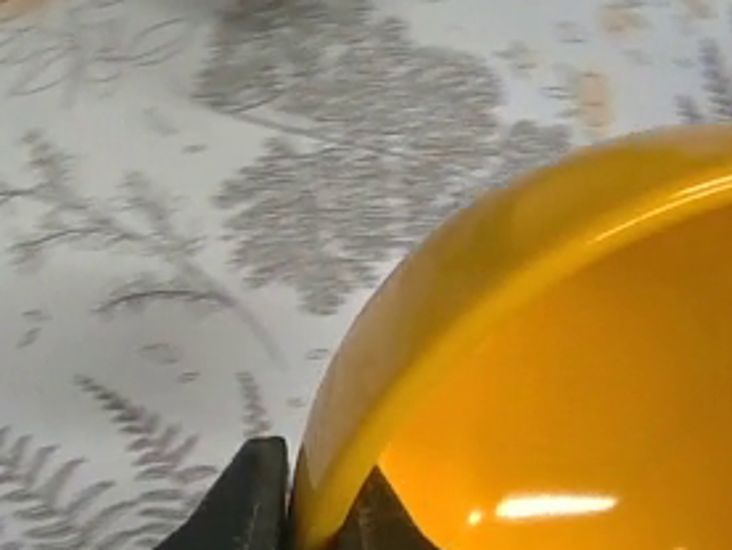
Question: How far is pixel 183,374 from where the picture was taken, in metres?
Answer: Maybe 0.27 metres.

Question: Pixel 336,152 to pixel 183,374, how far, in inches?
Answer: Around 3 inches, point to point.

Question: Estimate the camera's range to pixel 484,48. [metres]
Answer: It's about 0.31 metres away.

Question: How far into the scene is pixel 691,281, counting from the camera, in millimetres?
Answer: About 153 millimetres from the camera.

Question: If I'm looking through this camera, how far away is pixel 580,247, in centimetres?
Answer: The depth is 10 centimetres.

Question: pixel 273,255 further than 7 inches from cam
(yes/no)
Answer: yes

